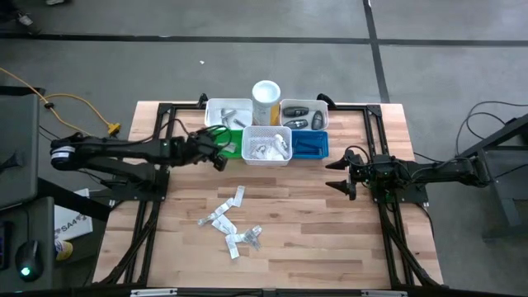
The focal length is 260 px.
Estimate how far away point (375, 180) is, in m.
0.884
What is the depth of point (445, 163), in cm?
83.8
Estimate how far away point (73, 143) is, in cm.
71.7
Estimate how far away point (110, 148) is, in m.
0.704
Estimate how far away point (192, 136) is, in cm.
92.6
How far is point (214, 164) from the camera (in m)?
0.893
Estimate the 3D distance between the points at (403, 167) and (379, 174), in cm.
9.3
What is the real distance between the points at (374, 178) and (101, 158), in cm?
86.7
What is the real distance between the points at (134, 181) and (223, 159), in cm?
31.2
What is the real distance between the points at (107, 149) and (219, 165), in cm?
32.8
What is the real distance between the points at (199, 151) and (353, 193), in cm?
50.4
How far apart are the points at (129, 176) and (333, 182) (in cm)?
68.6
